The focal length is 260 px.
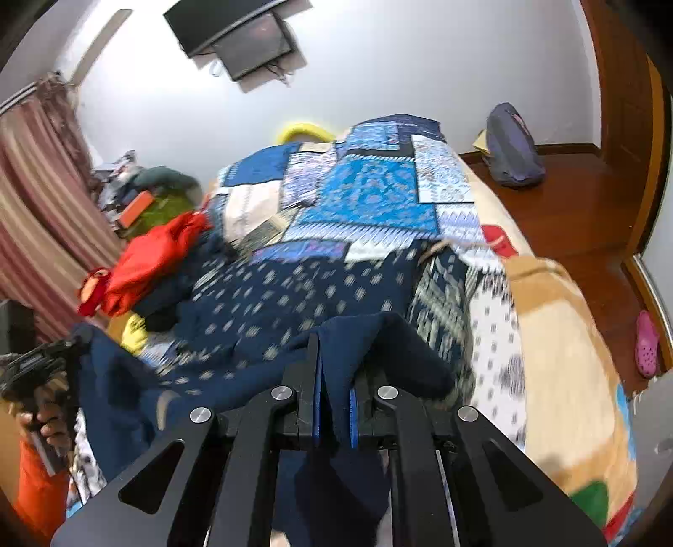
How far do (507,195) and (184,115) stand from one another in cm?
194.3

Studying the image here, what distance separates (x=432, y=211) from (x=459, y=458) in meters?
0.477

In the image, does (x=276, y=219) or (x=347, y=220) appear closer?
(x=347, y=220)

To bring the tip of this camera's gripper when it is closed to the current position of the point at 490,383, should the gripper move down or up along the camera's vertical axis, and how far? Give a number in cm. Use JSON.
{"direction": "down", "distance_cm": 6.8}

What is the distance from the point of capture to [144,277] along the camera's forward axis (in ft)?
1.288

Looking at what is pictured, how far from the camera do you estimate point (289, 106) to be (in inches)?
47.50

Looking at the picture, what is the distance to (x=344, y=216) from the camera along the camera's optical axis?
0.452 metres

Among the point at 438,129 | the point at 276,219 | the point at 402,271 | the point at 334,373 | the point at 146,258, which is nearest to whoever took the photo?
the point at 334,373

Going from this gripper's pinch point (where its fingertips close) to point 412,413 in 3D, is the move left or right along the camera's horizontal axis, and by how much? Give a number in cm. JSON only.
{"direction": "right", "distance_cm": 2.4}

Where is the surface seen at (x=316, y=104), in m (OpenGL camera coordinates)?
(-0.065, 0.952, -1.190)

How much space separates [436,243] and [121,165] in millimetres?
2092

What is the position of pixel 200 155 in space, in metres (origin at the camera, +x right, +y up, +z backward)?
(-0.869, 0.835, -1.451)

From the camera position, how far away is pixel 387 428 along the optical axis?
67mm

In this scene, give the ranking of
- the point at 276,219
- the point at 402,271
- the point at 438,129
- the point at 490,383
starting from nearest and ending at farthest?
the point at 490,383 → the point at 402,271 → the point at 276,219 → the point at 438,129

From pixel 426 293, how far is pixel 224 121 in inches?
62.57

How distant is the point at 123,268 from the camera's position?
1.379ft

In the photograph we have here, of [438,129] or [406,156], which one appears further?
[438,129]

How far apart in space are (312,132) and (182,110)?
880 mm

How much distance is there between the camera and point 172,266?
1.357ft

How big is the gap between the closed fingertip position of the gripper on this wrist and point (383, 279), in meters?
0.175

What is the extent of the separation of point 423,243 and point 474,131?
1376mm

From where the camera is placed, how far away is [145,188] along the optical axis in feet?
4.208

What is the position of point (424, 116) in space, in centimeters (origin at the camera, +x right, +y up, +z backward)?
(52.9, 89.5, -115.8)

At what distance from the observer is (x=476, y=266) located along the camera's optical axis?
307mm

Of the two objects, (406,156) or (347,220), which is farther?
(406,156)

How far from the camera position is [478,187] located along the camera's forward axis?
472 millimetres

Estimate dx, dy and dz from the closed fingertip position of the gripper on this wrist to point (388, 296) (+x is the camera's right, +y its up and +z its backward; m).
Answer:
(0.063, 0.018, -0.146)
